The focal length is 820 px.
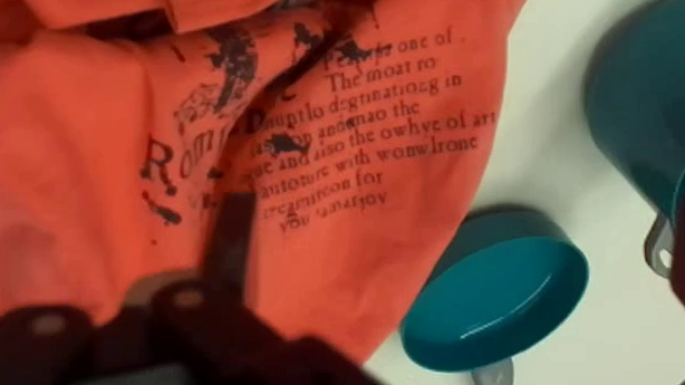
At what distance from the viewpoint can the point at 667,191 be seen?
1.260 feet

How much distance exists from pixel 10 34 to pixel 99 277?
0.09m

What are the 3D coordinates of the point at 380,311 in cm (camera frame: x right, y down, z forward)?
(1.6, 5.1, 36.1)

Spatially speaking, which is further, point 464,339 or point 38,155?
point 464,339

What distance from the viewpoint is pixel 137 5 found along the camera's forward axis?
0.27 metres

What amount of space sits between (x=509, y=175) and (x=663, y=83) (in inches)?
3.99

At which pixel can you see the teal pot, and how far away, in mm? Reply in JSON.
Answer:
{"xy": [678, 88], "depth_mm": 371}

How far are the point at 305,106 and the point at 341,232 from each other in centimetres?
5.9

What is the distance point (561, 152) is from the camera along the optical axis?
45.5cm

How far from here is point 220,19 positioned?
0.28 m

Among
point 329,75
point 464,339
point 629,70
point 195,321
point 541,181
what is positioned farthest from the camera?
point 464,339

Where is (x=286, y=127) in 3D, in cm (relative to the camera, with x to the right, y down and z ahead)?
(-2.2, -2.5, 31.2)

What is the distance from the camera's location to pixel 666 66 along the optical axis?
0.38 m

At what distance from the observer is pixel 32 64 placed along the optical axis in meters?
0.26

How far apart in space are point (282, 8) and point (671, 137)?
18.7 cm

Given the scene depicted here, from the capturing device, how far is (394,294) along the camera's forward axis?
359 mm

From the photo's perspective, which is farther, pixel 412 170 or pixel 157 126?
pixel 412 170

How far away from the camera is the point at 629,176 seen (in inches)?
16.33
